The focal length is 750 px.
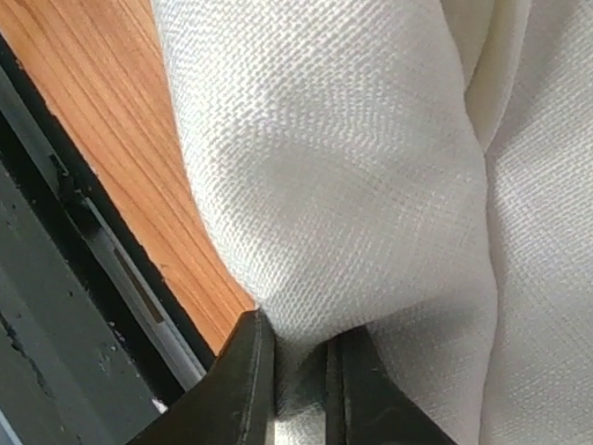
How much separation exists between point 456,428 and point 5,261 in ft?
0.62

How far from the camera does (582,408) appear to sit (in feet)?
0.45

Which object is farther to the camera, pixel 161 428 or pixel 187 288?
pixel 187 288

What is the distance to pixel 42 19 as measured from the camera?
205mm

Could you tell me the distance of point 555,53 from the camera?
116mm

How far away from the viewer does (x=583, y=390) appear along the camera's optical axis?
0.440 ft

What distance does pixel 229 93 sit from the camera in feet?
0.39

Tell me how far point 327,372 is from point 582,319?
5.1 centimetres

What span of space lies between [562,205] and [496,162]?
0.01 meters

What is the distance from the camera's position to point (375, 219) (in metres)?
0.12

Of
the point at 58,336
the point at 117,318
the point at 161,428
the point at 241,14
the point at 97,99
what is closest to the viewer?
the point at 161,428

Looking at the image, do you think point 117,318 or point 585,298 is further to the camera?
point 117,318

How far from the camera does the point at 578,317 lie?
0.13 m

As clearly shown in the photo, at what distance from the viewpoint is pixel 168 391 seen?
0.782ft

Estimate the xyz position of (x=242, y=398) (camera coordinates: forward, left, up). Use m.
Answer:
(0.097, 0.007, -0.023)

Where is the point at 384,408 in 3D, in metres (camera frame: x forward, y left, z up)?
(0.093, -0.011, -0.023)

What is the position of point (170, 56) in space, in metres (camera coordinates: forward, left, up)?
(0.128, 0.021, 0.028)

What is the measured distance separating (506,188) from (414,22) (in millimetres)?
37

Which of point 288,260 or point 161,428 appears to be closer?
point 161,428

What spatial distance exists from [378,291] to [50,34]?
131 millimetres

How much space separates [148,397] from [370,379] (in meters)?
0.15

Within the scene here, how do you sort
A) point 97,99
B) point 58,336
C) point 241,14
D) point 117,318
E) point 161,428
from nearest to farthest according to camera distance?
point 161,428 → point 241,14 → point 97,99 → point 117,318 → point 58,336

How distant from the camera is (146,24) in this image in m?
0.18
